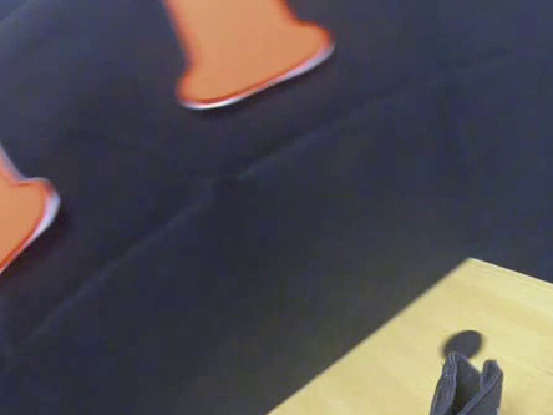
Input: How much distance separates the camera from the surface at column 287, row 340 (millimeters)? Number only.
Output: 418
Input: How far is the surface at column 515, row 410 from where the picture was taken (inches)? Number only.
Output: 8.7
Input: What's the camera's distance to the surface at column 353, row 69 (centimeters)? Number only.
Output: 41.7
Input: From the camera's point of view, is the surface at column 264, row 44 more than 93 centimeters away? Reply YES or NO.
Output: NO
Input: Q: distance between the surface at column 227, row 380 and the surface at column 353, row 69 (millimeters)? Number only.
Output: 405
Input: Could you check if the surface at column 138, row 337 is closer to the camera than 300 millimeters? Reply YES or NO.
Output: NO
